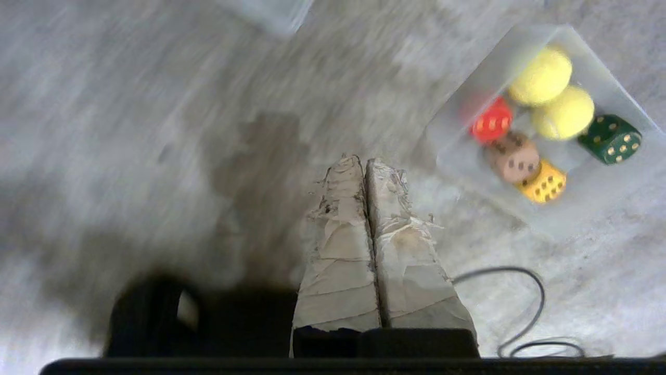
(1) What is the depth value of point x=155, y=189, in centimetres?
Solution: 44.3 cm
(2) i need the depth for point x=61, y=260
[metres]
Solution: 0.494 m
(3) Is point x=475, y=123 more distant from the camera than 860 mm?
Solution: no
